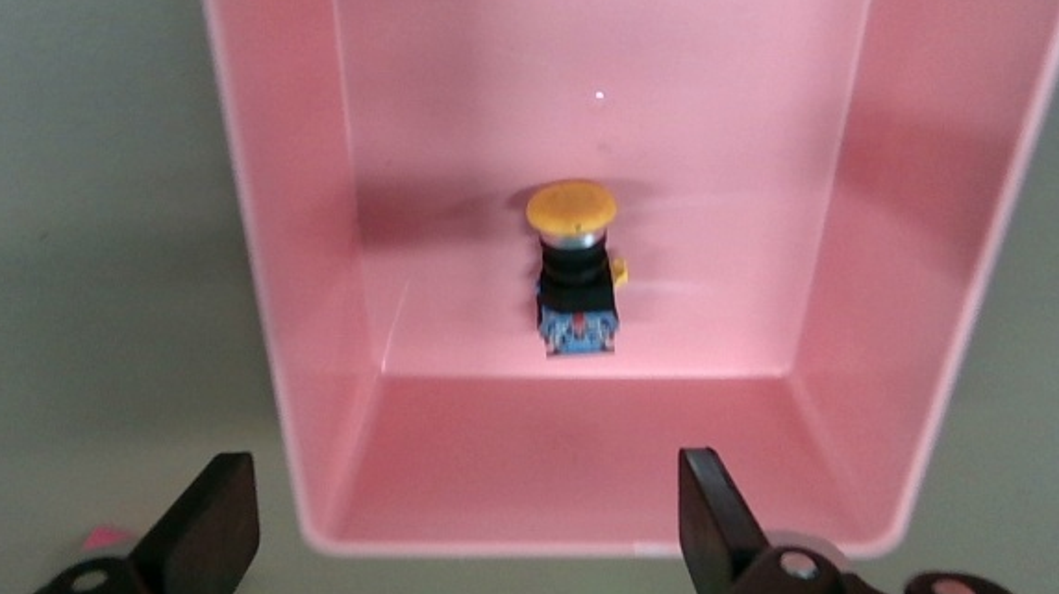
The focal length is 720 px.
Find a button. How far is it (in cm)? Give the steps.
Location: (576, 269)
Edge pixels: (571, 180), (575, 354)
Apparent span = √((575 − 571)² + (354 − 180)²) = 174 px
Real span ≈ 8.2 cm
Depth = focal length × real span ÷ apparent span = 720 × 8.2 ÷ 174 = 33.9 cm
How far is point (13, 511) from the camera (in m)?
0.424
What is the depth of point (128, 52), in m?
0.302
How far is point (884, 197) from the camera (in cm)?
28.2
